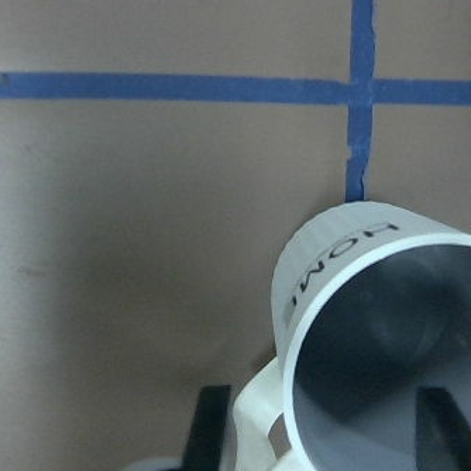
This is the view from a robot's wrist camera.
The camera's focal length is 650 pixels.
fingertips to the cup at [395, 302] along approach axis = 109 millimetres
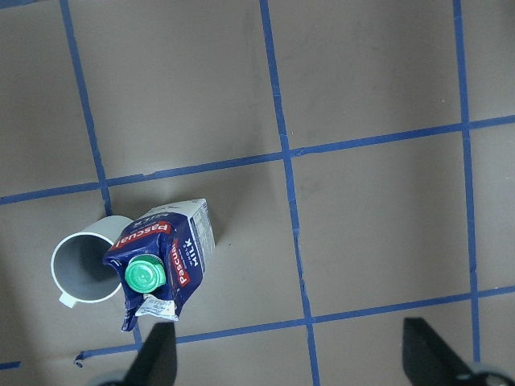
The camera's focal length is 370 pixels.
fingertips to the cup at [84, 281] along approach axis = 288 millimetres
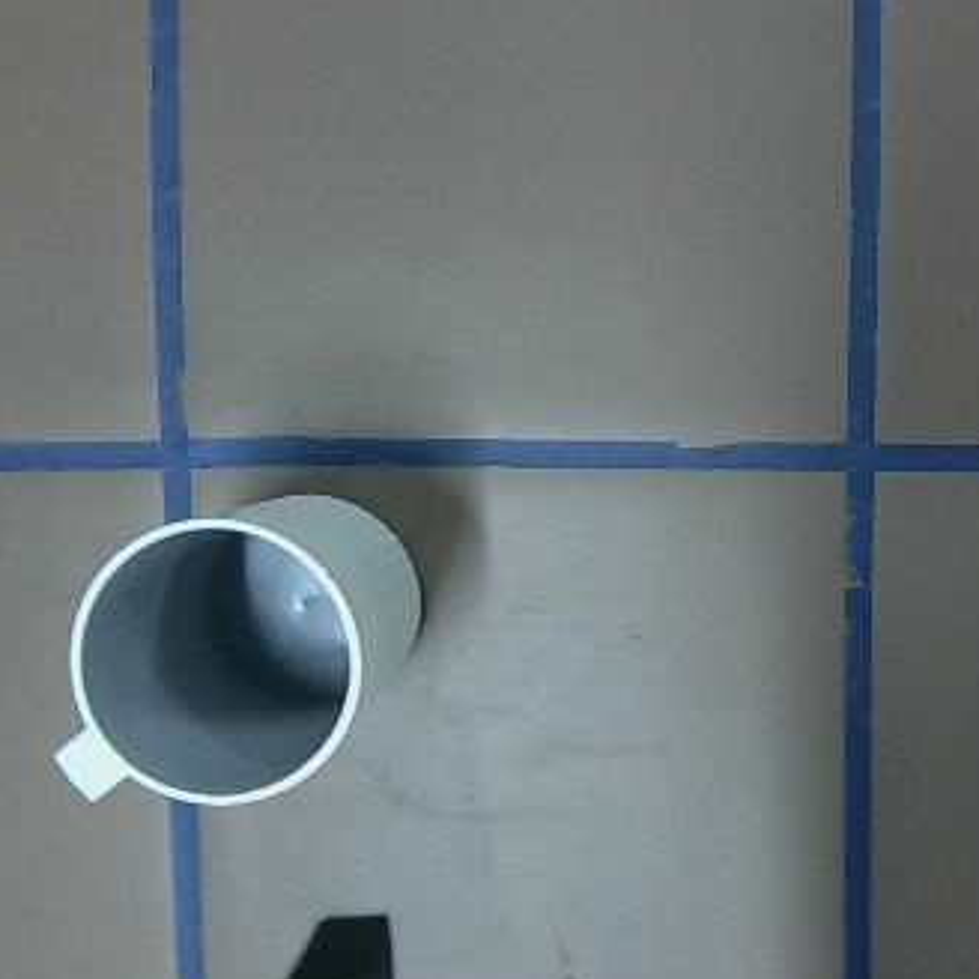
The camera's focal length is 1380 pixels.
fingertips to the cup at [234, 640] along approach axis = 328 millimetres
